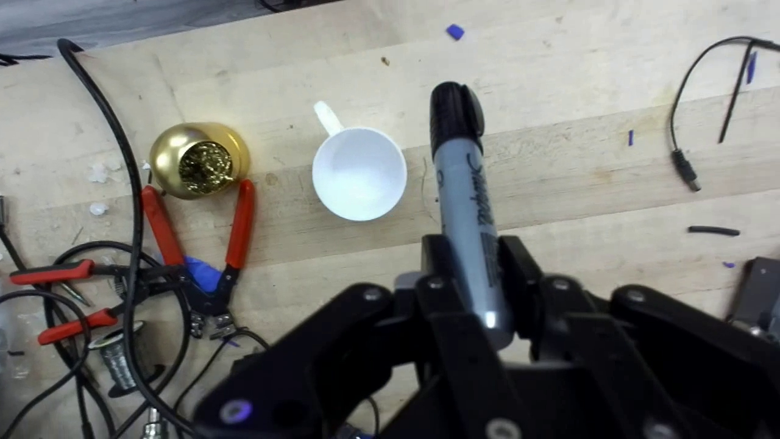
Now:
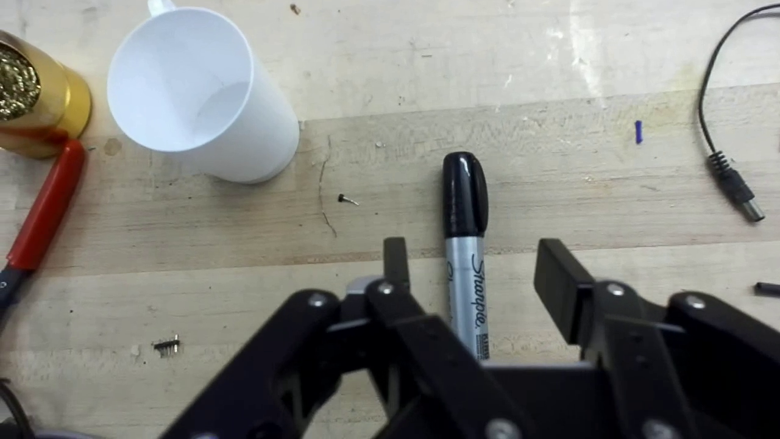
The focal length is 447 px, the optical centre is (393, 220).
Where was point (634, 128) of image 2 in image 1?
[628, 135]
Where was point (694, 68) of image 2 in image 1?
[671, 88]
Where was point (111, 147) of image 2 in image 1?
[270, 179]
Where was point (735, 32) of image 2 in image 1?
[703, 58]
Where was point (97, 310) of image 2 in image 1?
[291, 283]
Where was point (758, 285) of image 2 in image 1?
[691, 227]
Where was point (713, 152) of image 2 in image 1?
[675, 149]
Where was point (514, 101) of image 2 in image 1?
[550, 122]
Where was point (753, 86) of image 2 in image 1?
[708, 98]
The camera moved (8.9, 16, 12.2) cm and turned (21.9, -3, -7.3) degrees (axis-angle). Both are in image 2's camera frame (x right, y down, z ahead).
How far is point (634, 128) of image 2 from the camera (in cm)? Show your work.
Same point in image 1: (628, 135)
Lens distortion: small
Without the rotation = (628, 135) rotated by (-21.9, 3, 7.3) degrees = (661, 341)
Disparity in y = 341 − 128 = 213 px
Pixels from centre = 341 − 220 = 121 px
Depth = (focal length × move down − pixels from centre × move ahead) / disparity = (447 × 16 − 121 × 12.2) / 213 = (7152 − 1476.2) / 213 = 5675.8 / 213 = 26.6 cm
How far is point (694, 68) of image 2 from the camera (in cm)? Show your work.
Same point in image 1: (671, 88)
Lens distortion: small
Without the rotation = (671, 88) rotated by (-21.9, 3, 7.3) degrees = (702, 299)
Disparity in y = 299 − 68 = 231 px
Pixels from centre = 299 − 220 = 79 px
Depth = (focal length × move down − pixels from centre × move ahead) / disparity = (447 × 16 − 79 × 12.2) / 231 = (7152 − 963.8) / 231 = 6188.2 / 231 = 26.8 cm
